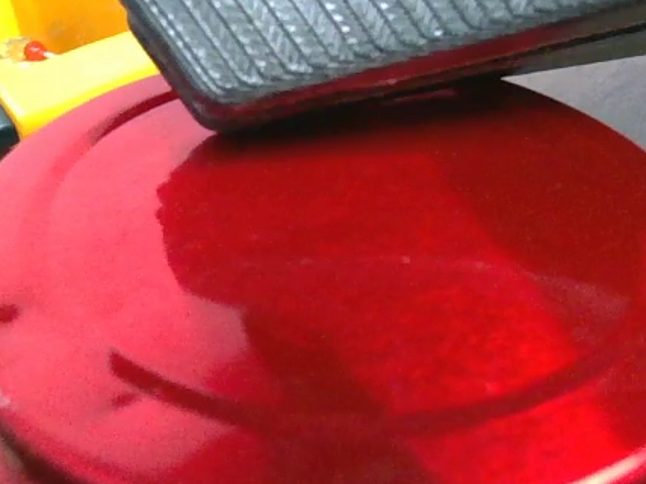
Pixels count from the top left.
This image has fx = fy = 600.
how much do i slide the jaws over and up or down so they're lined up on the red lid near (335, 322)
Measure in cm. Shift it 0.0 cm right and 4.7 cm up.
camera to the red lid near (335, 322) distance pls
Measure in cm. About 4.4 cm.
